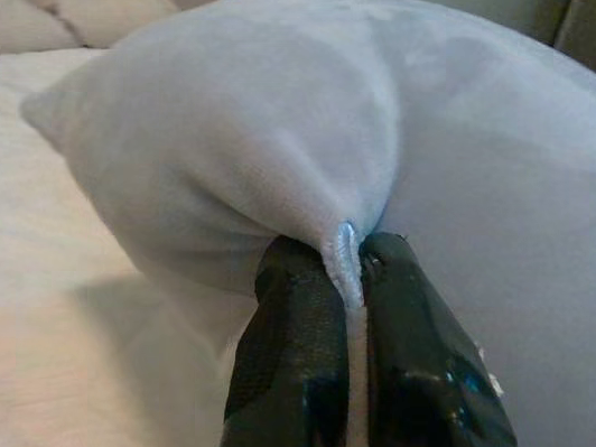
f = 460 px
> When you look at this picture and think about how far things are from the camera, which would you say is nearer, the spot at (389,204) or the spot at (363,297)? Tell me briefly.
The spot at (363,297), it seems.
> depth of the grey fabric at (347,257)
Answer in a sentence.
The depth is 7.5 cm.
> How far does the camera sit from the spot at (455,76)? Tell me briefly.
Estimated at 13.9 cm.
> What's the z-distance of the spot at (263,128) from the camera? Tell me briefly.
About 9.6 cm.
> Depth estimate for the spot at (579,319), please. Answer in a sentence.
The camera is 8.8 cm from the spot at (579,319).
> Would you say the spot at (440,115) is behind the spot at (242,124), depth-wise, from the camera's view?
Yep.
